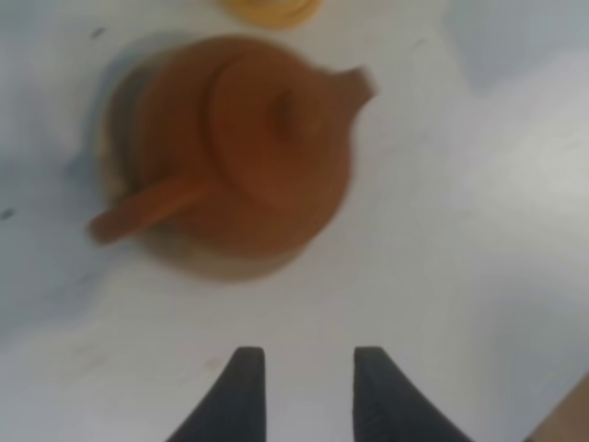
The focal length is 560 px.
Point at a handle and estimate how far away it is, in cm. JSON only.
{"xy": [145, 209], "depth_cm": 18.5}
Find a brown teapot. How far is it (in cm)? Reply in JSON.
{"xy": [242, 152], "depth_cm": 18.9}
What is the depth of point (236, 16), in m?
0.276
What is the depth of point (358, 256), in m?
0.295
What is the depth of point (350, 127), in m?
0.218
